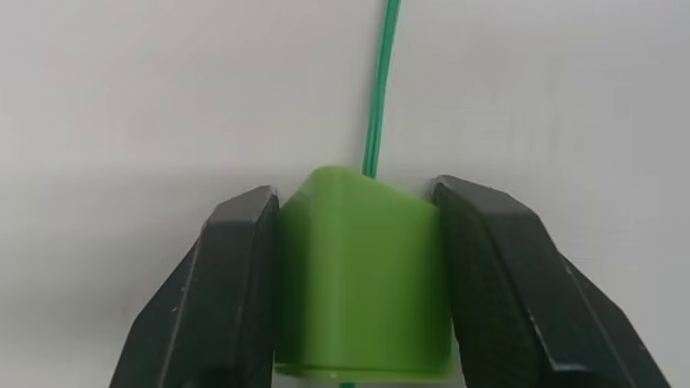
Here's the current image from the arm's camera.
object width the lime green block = 3 cm
